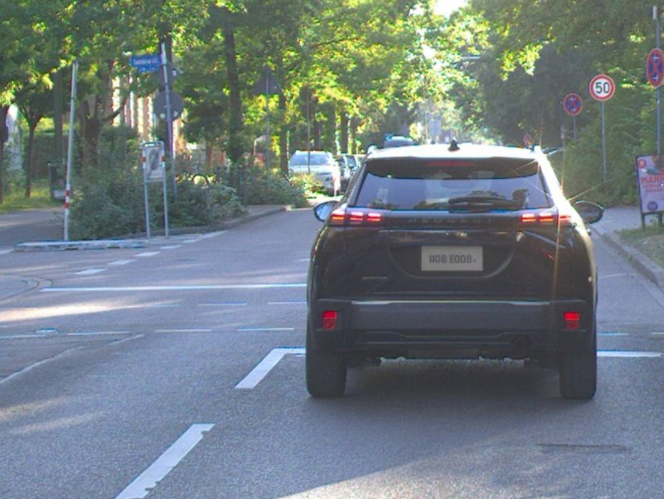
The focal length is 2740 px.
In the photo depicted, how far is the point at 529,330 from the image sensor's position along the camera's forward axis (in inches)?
614

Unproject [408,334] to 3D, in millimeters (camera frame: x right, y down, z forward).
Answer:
(432, 483, 15672)

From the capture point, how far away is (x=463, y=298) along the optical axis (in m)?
15.7

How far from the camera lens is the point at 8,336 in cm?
2434

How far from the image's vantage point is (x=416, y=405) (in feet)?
55.3

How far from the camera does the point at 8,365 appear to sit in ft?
68.4

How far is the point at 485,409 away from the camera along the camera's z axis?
54.2 feet

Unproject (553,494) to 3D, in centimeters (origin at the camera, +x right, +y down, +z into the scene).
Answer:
(101, 110, 1245)

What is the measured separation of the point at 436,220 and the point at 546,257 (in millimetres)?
670

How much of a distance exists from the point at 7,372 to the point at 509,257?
553cm

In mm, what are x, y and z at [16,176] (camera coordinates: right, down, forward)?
(-8344, -1946, 73354)

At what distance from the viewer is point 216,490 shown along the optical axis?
1270cm

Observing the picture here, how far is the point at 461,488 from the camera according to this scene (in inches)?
502

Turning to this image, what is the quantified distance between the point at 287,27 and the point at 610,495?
202 ft

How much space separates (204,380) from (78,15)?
35546mm

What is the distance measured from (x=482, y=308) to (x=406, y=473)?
2.59 m

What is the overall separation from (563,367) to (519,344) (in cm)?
69

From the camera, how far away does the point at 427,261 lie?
15.7 m
